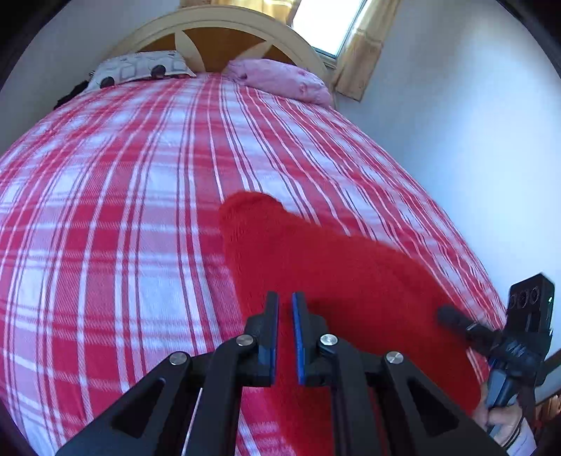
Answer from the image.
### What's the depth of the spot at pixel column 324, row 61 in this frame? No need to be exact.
about 114 centimetres

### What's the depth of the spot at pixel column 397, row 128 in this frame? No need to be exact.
about 149 centimetres

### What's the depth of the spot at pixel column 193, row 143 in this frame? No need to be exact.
about 34 centimetres

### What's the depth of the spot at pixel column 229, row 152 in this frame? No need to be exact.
about 36 centimetres

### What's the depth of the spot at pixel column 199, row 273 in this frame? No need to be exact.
about 19 centimetres

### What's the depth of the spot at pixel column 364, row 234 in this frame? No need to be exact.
about 32 centimetres

